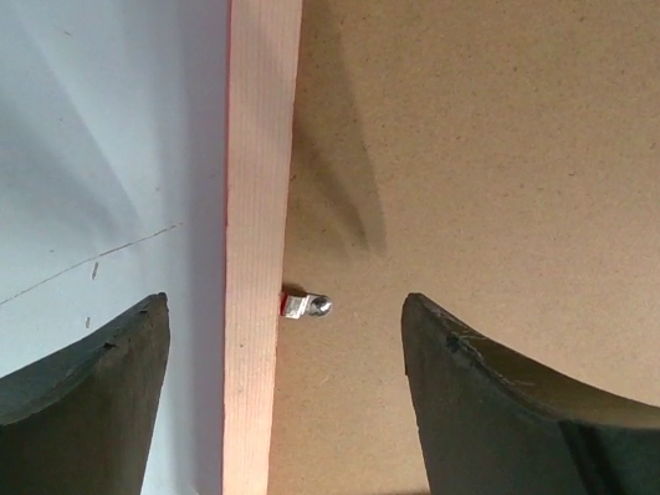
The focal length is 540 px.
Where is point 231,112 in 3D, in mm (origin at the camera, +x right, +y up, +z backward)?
(-25, 34, -133)

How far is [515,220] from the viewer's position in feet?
0.57

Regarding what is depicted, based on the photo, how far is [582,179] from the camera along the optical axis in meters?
0.17

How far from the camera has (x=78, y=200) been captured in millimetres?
146

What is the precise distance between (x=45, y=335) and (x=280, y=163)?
0.10 meters

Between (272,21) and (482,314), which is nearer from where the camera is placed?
(272,21)

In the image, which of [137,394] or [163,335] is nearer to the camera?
[137,394]

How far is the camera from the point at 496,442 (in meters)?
0.08

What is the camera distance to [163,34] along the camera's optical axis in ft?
0.43

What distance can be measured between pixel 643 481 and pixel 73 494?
0.254ft

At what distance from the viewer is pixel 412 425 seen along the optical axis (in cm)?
21.6

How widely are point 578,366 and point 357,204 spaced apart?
4.57 inches

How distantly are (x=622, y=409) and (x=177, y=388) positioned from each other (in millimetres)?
148

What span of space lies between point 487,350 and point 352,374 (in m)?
0.10

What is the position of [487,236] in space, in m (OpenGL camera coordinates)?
(0.050, 0.003, -0.176)

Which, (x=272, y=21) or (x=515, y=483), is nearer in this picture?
(x=515, y=483)

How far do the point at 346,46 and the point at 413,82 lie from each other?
22 mm

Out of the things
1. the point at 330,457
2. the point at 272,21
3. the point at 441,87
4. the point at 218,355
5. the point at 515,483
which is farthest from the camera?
the point at 330,457

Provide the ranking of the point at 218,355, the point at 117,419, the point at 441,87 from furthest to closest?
the point at 218,355
the point at 441,87
the point at 117,419

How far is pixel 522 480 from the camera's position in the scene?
75 mm

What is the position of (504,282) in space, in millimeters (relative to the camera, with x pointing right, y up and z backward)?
(59, -12, -187)

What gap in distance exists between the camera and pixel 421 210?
16.7cm

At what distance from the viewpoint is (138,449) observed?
0.381ft
